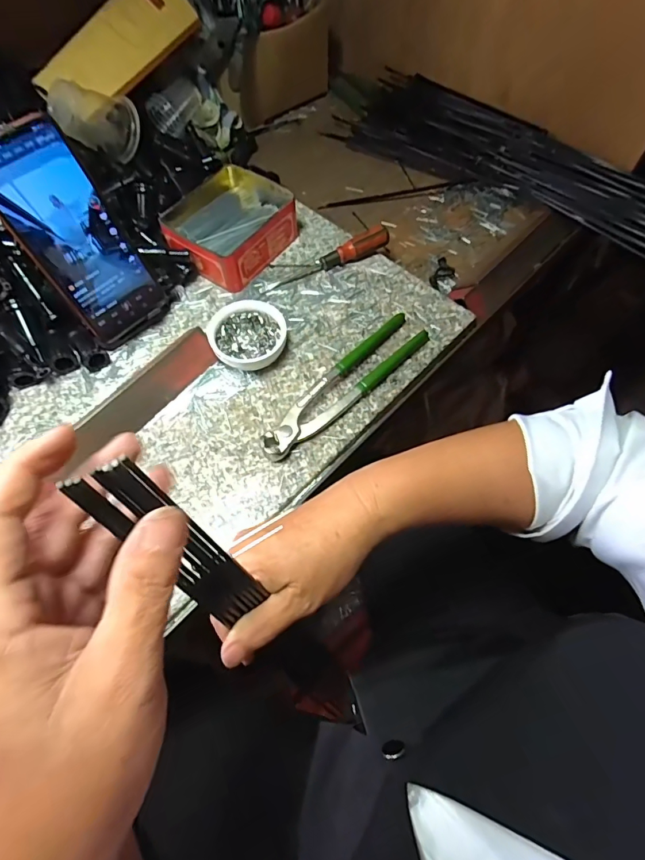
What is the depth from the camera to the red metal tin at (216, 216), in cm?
48.3
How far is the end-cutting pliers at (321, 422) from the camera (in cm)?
40.3
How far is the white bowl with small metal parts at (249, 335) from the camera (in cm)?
42.6
